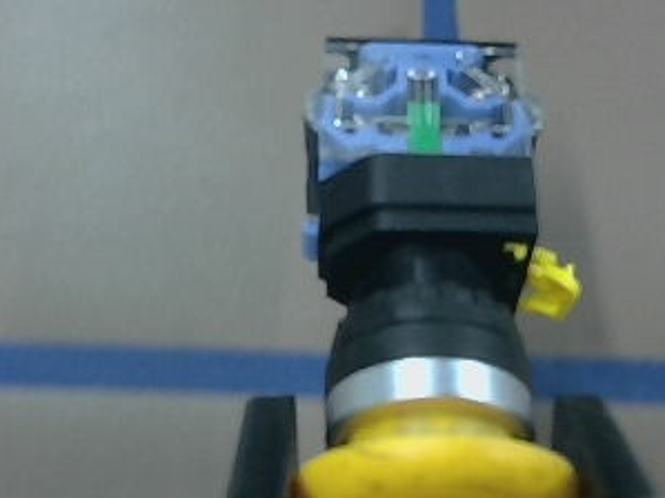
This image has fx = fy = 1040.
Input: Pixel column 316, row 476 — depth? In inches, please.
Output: around 5.4 in
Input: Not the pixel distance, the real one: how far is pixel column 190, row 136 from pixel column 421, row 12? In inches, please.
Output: around 2.7 in
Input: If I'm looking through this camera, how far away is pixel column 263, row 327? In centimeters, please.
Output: around 21.9 cm
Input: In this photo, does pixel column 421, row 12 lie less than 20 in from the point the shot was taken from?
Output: yes
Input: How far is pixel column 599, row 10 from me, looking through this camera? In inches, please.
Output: around 10.3 in
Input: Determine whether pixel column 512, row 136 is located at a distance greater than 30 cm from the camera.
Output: no
